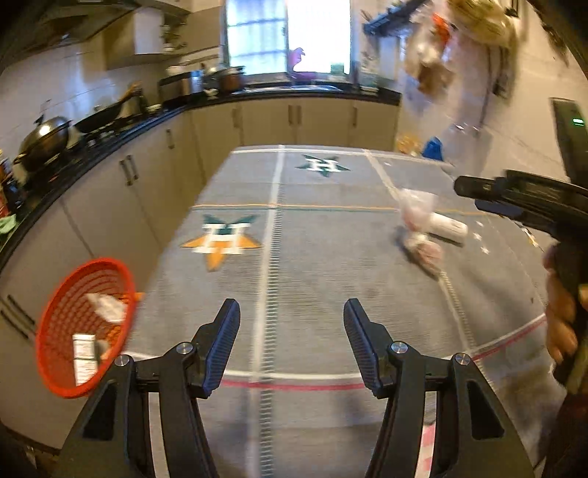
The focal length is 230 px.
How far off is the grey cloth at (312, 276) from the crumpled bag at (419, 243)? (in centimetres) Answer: Best guess: 12.9 cm.
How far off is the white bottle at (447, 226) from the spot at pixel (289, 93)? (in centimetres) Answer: Best guess: 134.0 cm.
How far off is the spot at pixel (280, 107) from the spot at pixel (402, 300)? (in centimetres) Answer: Best guess: 141.9 cm.
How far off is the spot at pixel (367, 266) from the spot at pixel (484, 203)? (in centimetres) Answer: Best guess: 15.2 cm.
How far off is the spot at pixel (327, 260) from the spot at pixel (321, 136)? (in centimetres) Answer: Best guess: 135.6 cm.
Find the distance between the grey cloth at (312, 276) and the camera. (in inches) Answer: Roughly 9.2 in.
